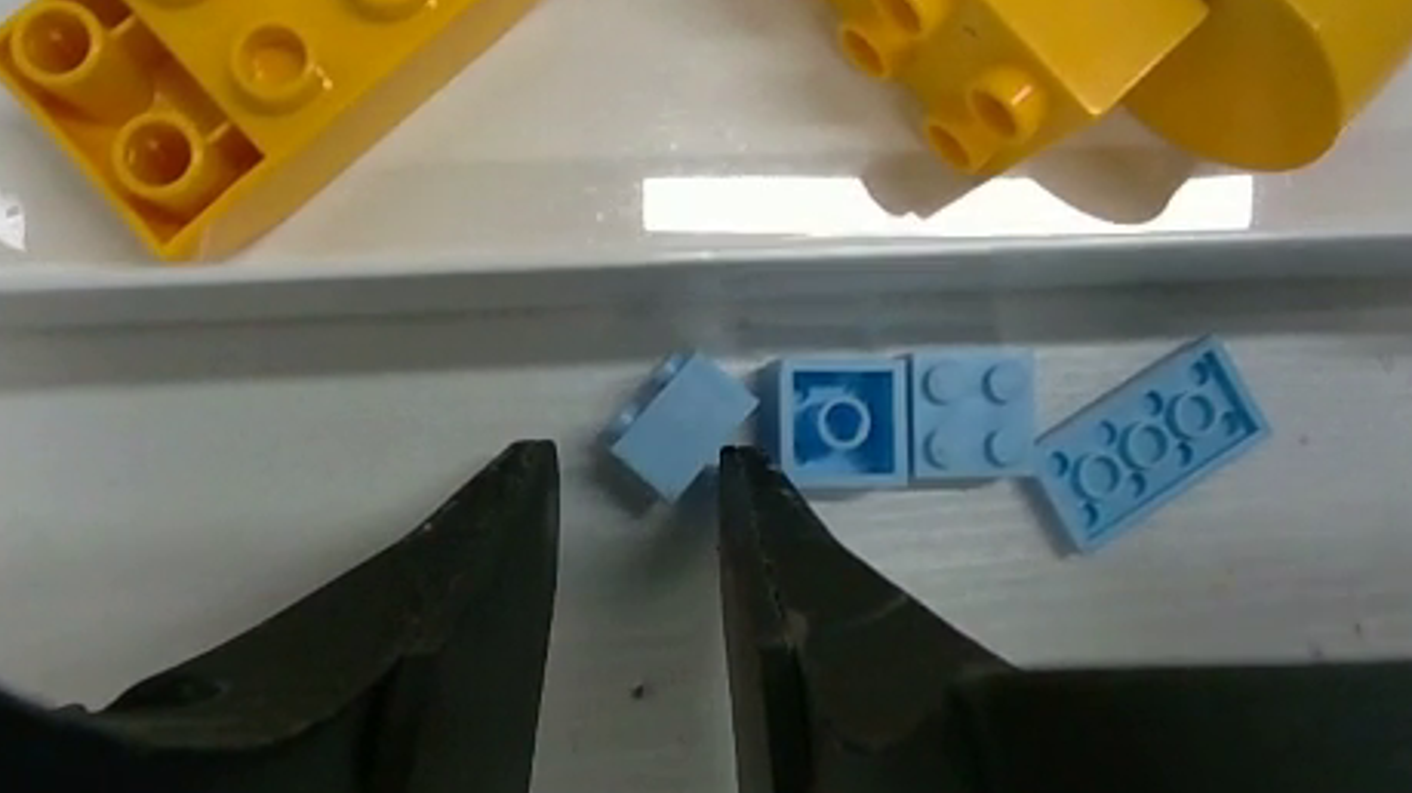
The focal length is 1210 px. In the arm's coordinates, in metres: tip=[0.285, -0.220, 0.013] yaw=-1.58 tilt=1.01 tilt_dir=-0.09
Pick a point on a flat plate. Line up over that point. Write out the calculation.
Flat plate: at (1152, 444)
Spot straight below the gripper: (654, 471)
Offset right in the image ≈ 0.067 m
Offset up in the image ≈ 0.003 m
Image right, in the arm's axes = (cos(yaw), sin(yaw)) = (cos(-1.58), sin(-1.58)) = (-0.009, -1.000)
Image up, in the arm's axes = (-sin(yaw), cos(yaw)) = (1.000, -0.009)
Move = offset right × image right + offset up × image up = 0.067 × (-0.009, -1.000) + 0.003 × (1.000, -0.009) = (0.002, -0.067) m
Goal = tip + move = (0.285, -0.220) + (0.002, -0.067) = (0.287, -0.287) m
Length of the move = √(0.002² + (-0.067)²) = 0.067 m
Lined up to begin with (within 0.02 m)? 0.067 ≥ 0.02, so no
